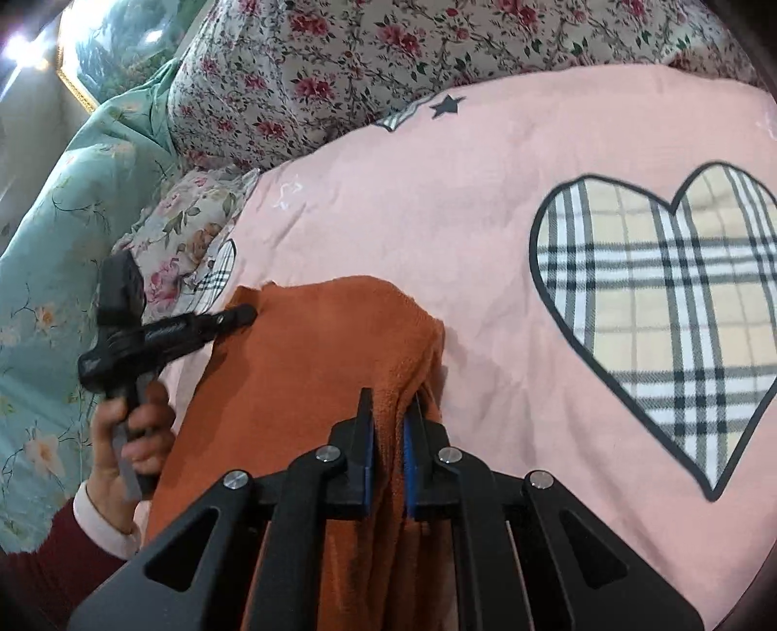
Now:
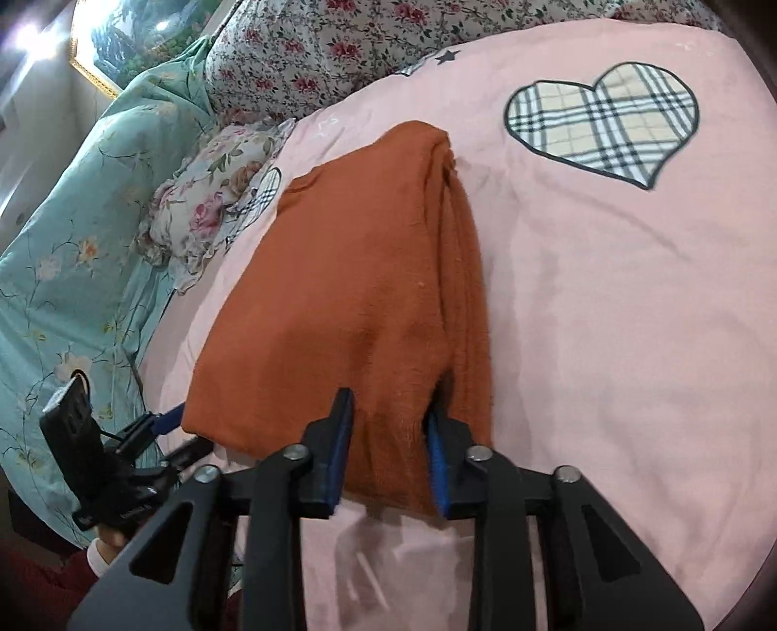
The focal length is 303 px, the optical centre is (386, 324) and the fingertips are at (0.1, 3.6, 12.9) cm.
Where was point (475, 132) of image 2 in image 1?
[484, 272]
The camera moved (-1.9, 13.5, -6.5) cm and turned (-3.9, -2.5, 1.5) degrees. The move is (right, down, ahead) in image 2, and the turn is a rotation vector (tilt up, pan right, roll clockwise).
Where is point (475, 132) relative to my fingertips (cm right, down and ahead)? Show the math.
Match in image 1: (484, 272)
Lens distortion: too large to triangulate
Depth ≈ 23.0 cm
Right of the camera ≈ 8.2 cm
Down from the camera ≈ -17.9 cm
From the fingertips = (right, down, depth) - fingertips = (8.2, -17.9, 23.0) - (0.1, 3.6, 12.9) = (8.1, -21.5, 10.1) cm
Is that point where the fingertips would close? no
